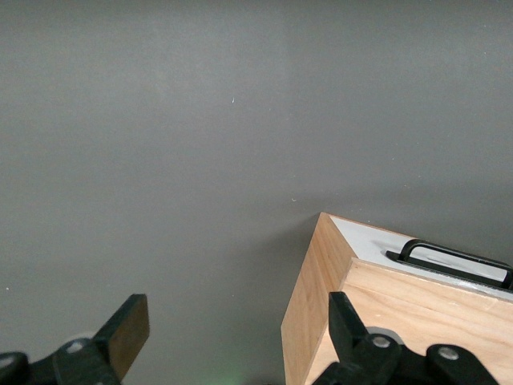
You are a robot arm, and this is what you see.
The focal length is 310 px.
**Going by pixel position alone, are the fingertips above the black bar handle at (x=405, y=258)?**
no

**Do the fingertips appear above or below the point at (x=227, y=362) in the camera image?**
above

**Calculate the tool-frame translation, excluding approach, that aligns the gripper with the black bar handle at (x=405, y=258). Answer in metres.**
right 0.208 m, down 0.045 m

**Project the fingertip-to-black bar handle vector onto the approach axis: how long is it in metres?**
0.251 m

